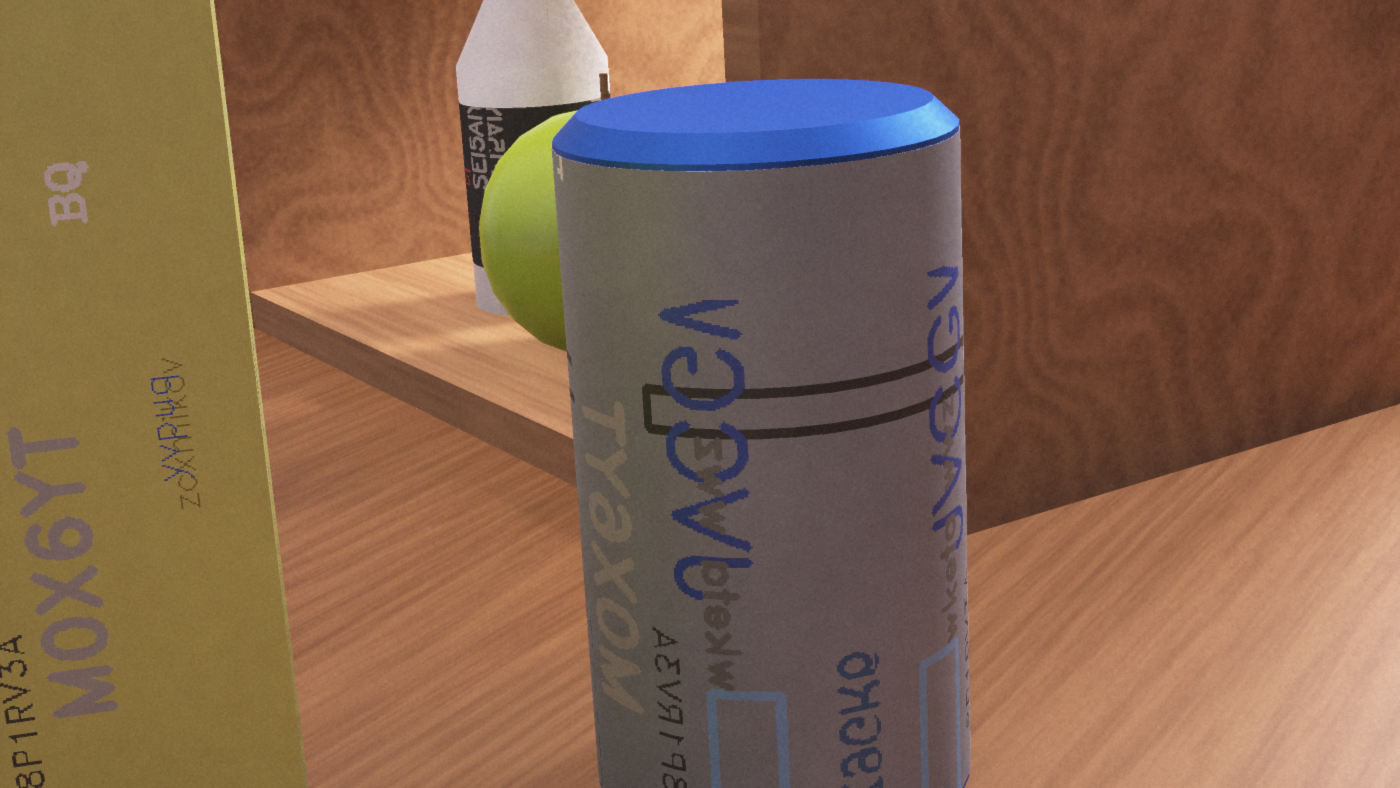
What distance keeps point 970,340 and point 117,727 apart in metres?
0.248

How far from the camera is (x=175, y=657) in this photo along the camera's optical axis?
0.261 metres

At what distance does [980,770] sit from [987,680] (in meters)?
0.038

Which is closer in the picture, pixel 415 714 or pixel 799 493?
pixel 799 493

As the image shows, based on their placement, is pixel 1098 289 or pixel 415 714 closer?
pixel 415 714

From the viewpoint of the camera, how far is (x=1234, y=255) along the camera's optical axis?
502 millimetres

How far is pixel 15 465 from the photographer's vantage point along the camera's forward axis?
24.9cm

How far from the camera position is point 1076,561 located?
45.1cm

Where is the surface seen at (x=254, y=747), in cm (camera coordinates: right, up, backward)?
(-6.0, -4.7, -26.6)

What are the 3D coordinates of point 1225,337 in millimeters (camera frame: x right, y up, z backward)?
(134, 14, -506)

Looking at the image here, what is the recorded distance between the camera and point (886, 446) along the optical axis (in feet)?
1.011

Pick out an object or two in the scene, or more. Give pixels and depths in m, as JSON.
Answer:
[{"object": "can", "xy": [770, 432], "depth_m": 0.302}]

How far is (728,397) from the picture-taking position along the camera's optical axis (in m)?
0.301

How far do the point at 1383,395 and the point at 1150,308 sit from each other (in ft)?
0.323

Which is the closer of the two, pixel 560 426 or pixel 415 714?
pixel 415 714

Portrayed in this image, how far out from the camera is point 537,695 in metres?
0.398

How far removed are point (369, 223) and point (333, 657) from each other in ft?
1.077

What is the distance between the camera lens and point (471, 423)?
568 millimetres
